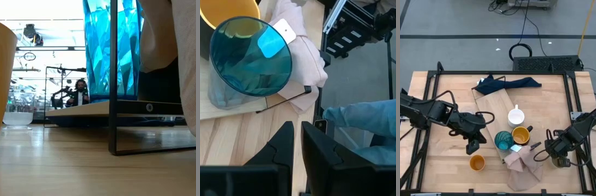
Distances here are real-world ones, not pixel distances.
d(the point at (319, 151), the point at (283, 101)) ... 14.0 in.
the point at (364, 89) z distance from camera ... 80.0 in.
the point at (204, 56)-to-point at (316, 90) depth gap ... 5.7 in.
measured depth of the point at (245, 184) ... 1.4 in.
the point at (283, 101) z distance from camera ... 16.6 in.
3D distance between the point at (204, 56) and the point at (245, 184) ... 12.0 in.
the point at (319, 151) z distance from camera ... 2.7 in.
camera depth of the point at (331, 92) ... 68.4 in.
